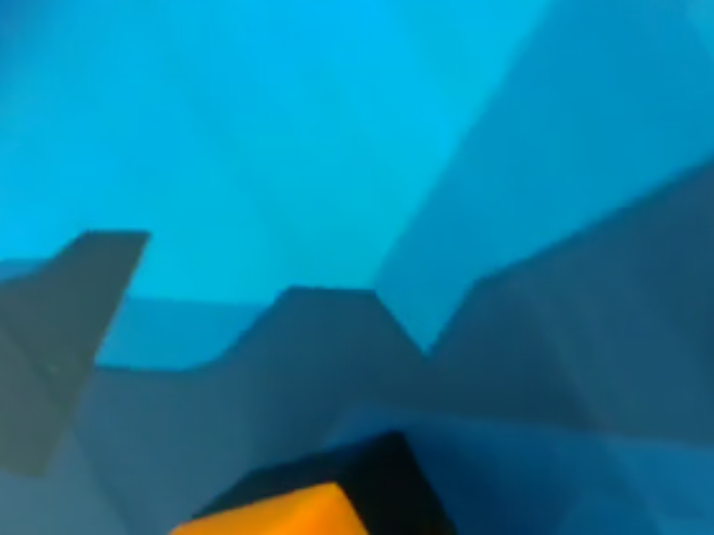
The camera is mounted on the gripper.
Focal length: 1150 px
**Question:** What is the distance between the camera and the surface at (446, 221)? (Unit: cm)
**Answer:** 29.9 cm

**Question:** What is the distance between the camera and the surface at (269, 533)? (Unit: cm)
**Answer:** 29.8 cm

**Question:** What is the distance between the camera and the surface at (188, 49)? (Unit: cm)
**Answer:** 32.9 cm

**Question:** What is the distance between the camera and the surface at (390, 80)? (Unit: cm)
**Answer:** 29.3 cm

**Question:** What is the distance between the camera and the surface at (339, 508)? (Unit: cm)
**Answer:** 31.0 cm

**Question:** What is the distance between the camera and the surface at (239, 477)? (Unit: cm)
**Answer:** 39.1 cm

